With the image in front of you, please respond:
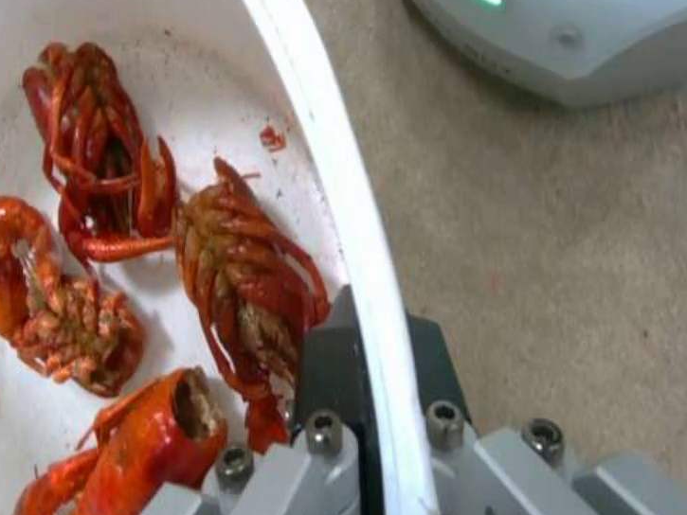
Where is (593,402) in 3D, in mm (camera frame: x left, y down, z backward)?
(-359, 157, -677)

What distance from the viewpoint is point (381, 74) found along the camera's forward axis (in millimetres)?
740

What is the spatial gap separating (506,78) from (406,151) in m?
0.161

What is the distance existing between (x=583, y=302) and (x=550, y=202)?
0.116m

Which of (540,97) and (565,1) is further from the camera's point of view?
(540,97)

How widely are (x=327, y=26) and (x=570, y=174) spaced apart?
406 millimetres

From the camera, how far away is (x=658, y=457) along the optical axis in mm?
657

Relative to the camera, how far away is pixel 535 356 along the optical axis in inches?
27.16

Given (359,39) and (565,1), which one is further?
(359,39)

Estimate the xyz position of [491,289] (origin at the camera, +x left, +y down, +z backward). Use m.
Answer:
(-0.219, 0.036, -0.699)

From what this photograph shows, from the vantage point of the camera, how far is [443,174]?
0.715m

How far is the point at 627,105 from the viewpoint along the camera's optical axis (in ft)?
2.144

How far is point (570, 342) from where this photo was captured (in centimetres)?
67.4

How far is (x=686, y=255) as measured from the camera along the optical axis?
2.089ft

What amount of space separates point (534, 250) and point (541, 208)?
0.149 ft

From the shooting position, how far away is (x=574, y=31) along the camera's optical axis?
19.86 inches

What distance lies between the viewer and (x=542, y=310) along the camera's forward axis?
26.85 inches

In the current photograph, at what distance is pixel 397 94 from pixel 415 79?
1.24 inches

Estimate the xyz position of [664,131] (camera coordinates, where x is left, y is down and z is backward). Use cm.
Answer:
(-43.1, -12.7, -64.3)

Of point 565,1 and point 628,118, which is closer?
point 565,1

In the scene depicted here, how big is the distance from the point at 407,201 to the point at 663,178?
342 millimetres
